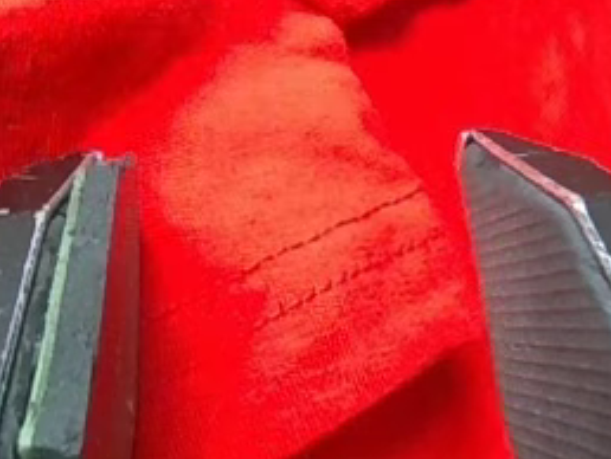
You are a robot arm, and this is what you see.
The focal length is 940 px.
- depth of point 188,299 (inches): 3.9
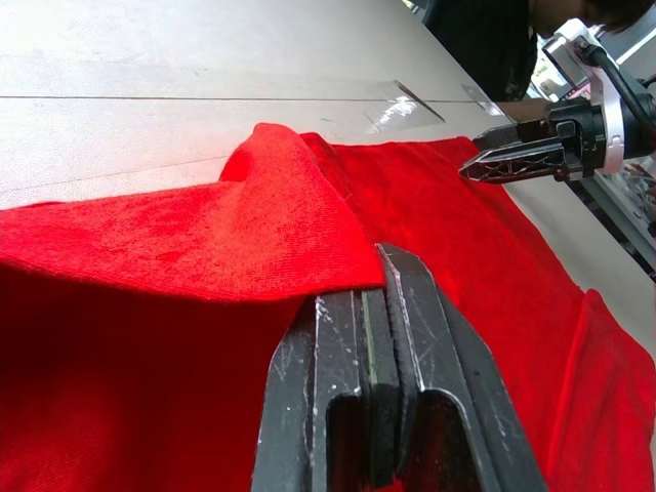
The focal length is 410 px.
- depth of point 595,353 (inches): 11.3
